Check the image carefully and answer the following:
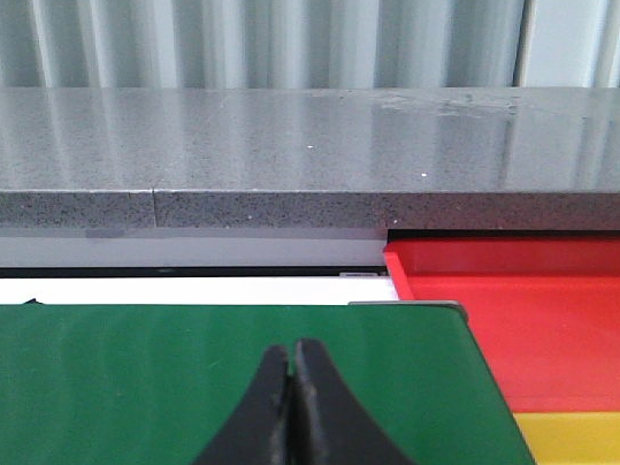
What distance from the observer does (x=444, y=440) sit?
0.267 metres

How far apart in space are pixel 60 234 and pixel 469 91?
735 millimetres

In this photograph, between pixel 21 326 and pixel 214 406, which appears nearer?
pixel 214 406

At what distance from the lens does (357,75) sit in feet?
3.299

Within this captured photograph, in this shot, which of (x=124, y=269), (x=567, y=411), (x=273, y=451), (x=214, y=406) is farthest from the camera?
(x=124, y=269)

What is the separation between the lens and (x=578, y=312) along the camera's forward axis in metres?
0.496

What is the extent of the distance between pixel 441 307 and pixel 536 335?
133mm

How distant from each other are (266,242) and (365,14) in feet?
1.879

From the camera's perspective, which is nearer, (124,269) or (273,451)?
(273,451)

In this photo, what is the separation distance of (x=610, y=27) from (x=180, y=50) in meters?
0.745

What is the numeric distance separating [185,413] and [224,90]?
2.685 ft

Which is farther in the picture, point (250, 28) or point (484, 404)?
point (250, 28)

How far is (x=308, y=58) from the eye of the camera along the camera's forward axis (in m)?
1.008

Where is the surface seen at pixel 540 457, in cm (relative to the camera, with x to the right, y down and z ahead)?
(13.6, 13.3, 34.0)

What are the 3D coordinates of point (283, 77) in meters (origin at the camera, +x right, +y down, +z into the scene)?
(-0.048, -0.278, 1.014)

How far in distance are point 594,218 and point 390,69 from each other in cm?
58.9

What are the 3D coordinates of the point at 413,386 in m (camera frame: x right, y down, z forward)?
(0.055, 0.082, 0.304)

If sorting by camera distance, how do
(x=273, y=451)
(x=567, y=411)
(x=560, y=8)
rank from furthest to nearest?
(x=560, y=8) > (x=567, y=411) > (x=273, y=451)

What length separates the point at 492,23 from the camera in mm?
997

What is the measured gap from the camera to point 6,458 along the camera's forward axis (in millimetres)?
257

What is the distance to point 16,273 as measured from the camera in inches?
22.39

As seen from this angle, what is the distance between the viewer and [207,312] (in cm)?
36.9

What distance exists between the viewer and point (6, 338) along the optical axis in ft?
1.122
